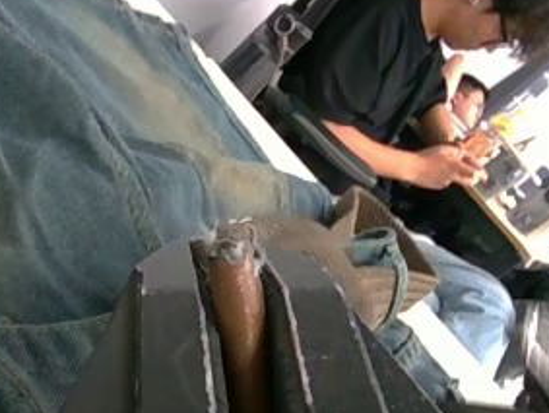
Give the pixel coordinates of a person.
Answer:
(392,64)

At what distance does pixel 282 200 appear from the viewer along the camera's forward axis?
1.548 ft

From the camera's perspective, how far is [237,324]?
0.260 feet

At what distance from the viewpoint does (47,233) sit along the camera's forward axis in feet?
0.776

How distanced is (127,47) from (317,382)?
1.376 ft

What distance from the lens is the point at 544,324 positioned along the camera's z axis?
0.496ft

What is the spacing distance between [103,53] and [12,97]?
0.487ft

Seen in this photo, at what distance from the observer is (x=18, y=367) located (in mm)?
159

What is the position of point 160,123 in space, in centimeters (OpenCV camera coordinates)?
(-6.3, -4.6, 41.8)

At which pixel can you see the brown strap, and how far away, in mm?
(237,346), 78 mm

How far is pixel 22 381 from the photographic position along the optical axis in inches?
6.12

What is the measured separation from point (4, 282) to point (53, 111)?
0.104m

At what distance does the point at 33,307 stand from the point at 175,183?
0.514ft

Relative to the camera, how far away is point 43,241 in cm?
23.2

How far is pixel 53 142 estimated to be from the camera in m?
0.284

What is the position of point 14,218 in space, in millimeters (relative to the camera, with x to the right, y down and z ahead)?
(-80, 4, 227)
